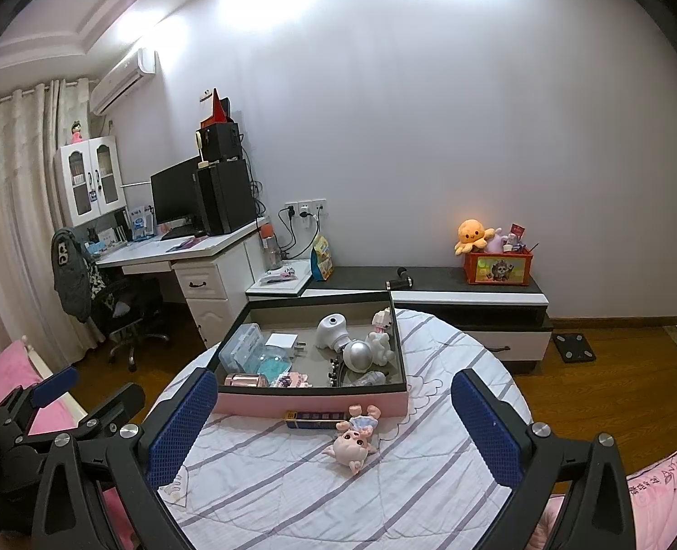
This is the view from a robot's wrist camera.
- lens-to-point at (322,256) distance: 144.5 cm
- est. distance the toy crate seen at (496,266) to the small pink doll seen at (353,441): 117.3 cm
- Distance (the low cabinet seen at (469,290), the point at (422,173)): 60.6 cm
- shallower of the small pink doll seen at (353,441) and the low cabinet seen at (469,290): the small pink doll
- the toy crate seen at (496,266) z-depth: 116.0 cm
